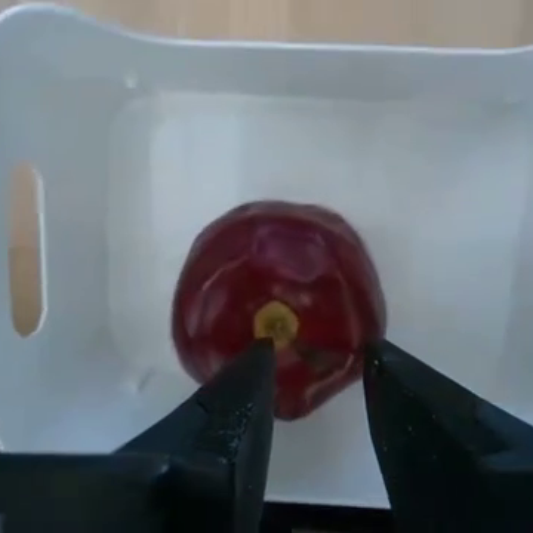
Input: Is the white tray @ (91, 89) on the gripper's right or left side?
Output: Left.
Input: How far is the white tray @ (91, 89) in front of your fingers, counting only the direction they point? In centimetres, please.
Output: About 11 cm, forward only.
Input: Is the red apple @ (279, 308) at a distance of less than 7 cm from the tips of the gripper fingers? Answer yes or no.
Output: Yes
